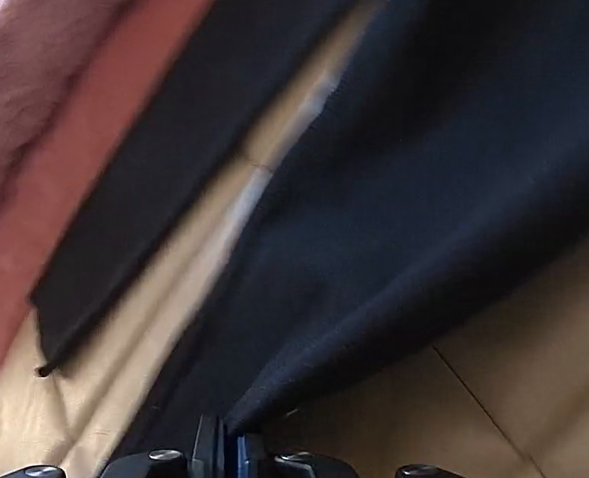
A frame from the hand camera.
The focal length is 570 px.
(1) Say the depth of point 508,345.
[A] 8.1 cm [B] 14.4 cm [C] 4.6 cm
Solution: B
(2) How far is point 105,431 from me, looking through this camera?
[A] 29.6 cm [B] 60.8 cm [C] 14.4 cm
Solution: A
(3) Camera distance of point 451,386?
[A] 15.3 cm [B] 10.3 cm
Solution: A
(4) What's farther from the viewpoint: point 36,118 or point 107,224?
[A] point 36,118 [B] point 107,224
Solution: A
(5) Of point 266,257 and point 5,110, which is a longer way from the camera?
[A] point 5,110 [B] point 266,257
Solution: A
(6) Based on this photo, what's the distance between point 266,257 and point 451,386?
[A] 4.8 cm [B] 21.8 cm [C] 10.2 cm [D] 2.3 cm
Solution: C
